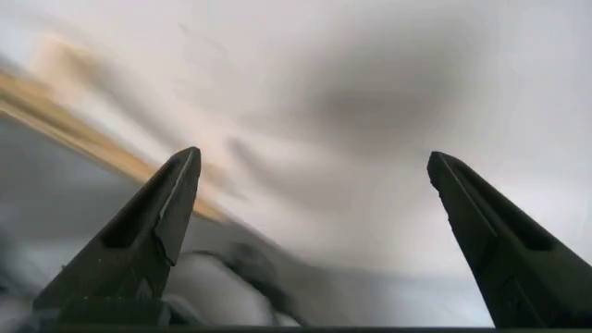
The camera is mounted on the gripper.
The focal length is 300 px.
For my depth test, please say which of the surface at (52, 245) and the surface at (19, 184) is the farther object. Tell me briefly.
The surface at (52, 245) sits farther back.
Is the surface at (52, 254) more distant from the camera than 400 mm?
Yes.
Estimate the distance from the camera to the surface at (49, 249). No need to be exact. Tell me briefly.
Roughly 695 mm from the viewpoint.
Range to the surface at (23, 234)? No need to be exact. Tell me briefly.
648 mm or so.
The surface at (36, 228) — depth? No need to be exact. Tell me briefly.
The camera is 664 mm from the surface at (36, 228).
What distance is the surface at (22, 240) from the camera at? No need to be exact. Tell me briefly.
650 mm or so.
